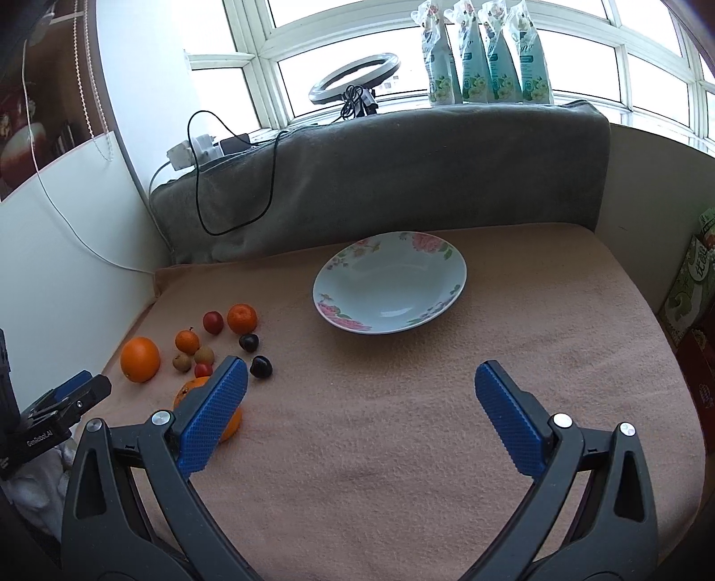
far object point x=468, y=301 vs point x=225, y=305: Point x=225, y=305
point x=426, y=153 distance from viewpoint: 31.4 centimeters
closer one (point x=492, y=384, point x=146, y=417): Point x=492, y=384
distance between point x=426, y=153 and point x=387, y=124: 6.1 centimeters
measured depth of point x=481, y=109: 27.0 centimeters
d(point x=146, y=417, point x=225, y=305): 21.9 centimeters
